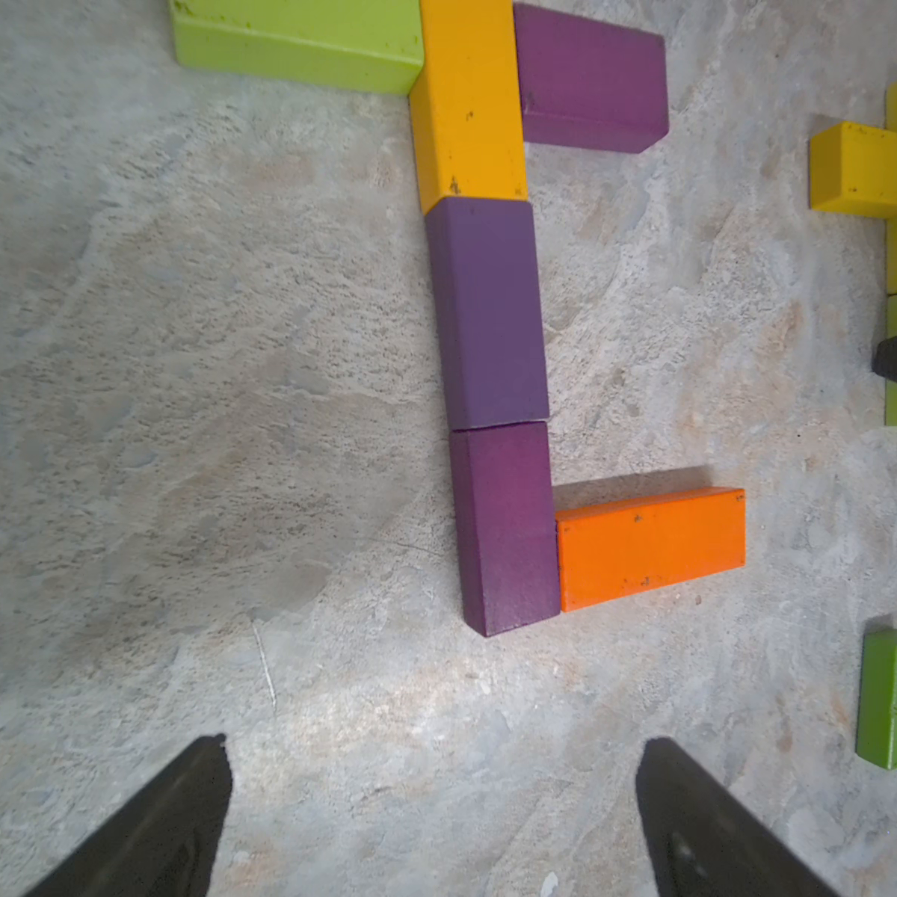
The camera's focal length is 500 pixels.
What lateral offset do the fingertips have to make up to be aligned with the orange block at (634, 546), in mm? right by 66 millimetres
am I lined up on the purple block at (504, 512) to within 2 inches yes
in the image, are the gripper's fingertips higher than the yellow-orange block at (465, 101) no
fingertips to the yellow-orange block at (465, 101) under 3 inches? no
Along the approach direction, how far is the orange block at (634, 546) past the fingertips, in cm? 7.7 centimetres
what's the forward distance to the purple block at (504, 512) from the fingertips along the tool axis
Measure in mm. 64 millimetres
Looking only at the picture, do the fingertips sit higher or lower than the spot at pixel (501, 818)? higher
